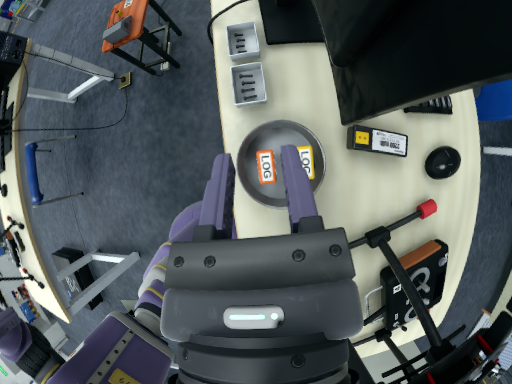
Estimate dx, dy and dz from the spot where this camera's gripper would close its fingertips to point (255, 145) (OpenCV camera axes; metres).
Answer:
(-0.001, -0.046, 0.157)

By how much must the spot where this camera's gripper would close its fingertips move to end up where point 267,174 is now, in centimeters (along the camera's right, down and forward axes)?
(1.3, 0.1, 10.3)

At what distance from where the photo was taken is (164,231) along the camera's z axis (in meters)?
1.166

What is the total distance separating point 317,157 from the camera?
0.265m

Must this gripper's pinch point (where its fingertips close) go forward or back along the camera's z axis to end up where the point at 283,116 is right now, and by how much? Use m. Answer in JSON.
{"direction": "forward", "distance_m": 0.149}

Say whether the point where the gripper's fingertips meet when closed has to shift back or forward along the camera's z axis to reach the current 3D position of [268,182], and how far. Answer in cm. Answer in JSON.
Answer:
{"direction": "forward", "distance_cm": 10.6}

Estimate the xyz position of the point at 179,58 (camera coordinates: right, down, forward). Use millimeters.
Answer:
(-460, -802, 956)

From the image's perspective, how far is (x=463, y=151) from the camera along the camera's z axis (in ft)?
0.817

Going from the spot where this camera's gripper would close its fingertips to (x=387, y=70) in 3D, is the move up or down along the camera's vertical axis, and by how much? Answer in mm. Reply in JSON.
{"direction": "up", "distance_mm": 60}

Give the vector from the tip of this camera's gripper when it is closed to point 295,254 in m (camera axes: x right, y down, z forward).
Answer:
(0.013, 0.043, -0.064)

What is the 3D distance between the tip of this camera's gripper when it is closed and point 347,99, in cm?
13.1

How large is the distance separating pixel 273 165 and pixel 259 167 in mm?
16

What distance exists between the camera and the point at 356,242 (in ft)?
0.936

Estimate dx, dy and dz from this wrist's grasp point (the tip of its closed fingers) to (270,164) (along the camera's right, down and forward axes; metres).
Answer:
(0.016, -0.010, 0.101)

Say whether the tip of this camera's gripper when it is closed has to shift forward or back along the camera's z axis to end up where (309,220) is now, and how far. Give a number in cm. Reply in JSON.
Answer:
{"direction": "back", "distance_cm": 4.6}

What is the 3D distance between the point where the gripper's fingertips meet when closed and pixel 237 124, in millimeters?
178

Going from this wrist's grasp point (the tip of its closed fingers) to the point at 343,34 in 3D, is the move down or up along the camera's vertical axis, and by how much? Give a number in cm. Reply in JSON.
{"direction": "up", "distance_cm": 9.9}

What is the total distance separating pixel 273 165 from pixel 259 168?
0.055 feet

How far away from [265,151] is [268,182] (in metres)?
0.036

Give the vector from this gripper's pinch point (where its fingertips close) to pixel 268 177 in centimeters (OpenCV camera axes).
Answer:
(1.4, 0.5, 10.4)
